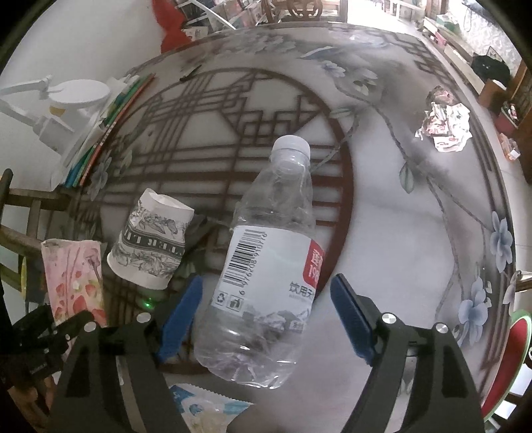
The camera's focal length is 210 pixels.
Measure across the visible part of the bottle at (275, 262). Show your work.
True size ~ 5.3 cm
Edges: (228, 247), (318, 276)
Size in the image = sqrt((318 - 228)**2 + (276 - 247)**2) = 95 px
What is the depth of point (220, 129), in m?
0.211
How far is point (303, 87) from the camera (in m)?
0.208
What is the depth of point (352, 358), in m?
0.121
